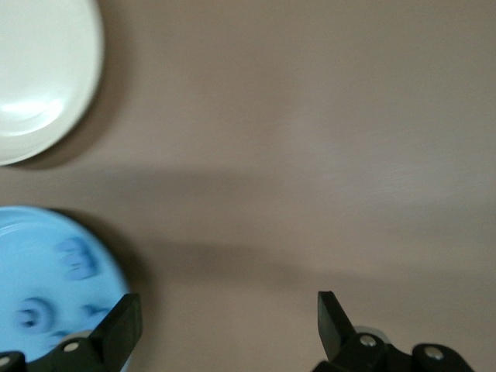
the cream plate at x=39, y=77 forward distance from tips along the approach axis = 125 millimetres
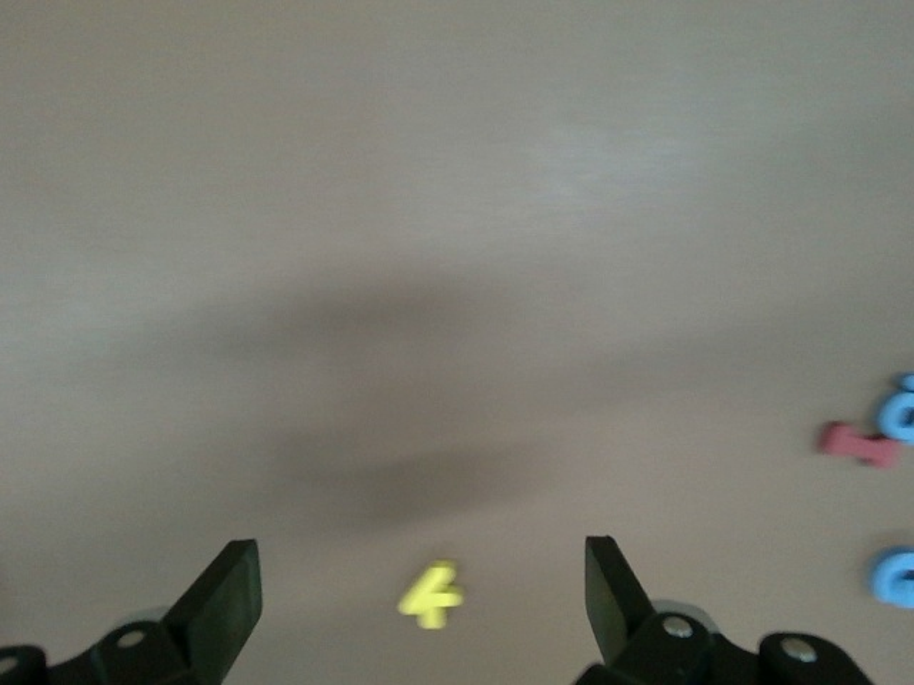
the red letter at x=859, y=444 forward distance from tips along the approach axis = 106 millimetres
